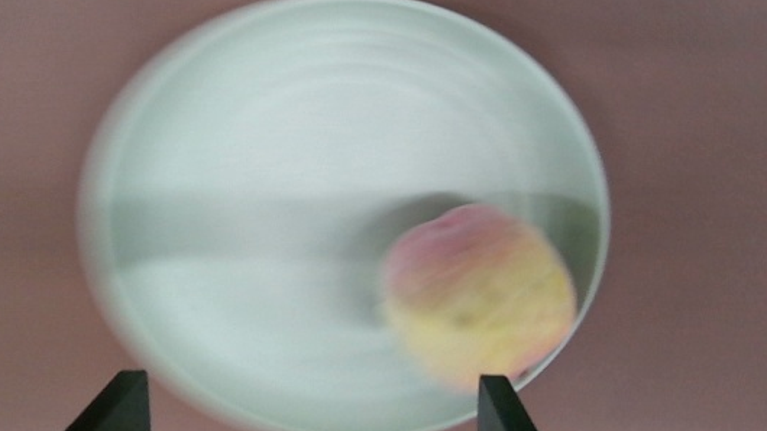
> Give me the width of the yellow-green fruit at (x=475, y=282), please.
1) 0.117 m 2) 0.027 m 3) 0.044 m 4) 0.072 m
4
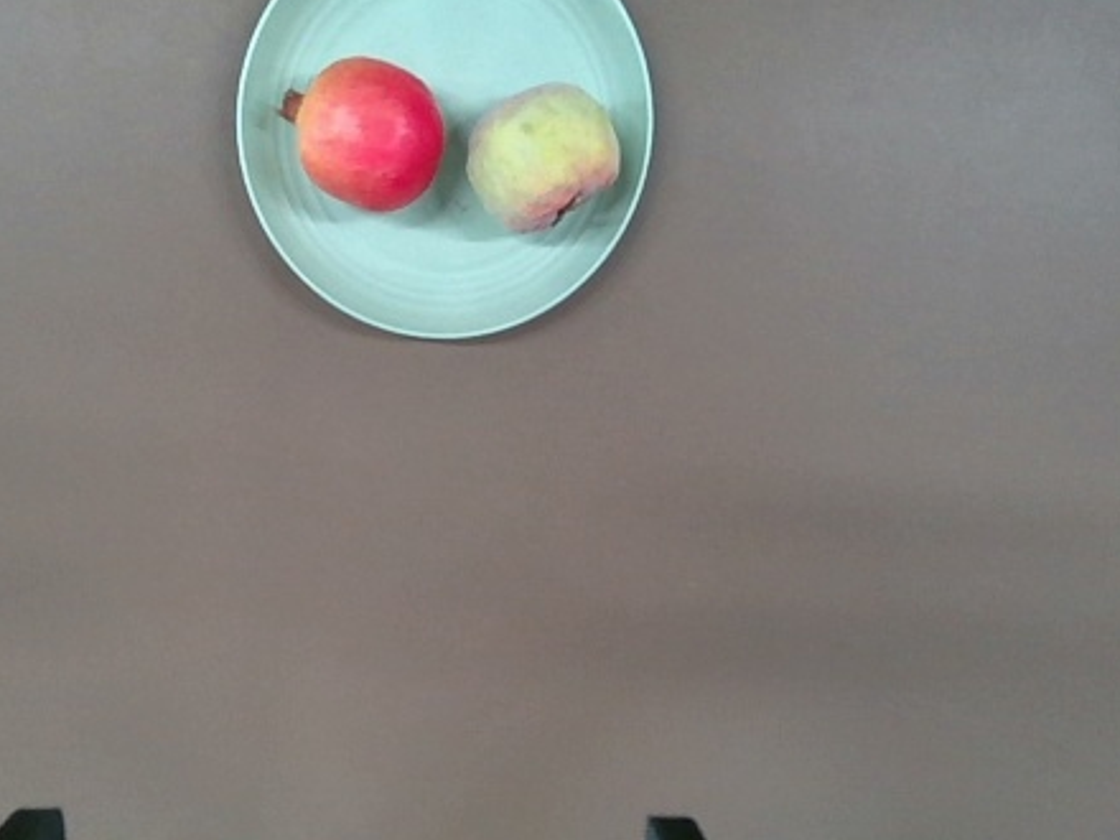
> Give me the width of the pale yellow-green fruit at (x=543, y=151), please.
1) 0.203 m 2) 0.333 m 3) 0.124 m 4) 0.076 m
4
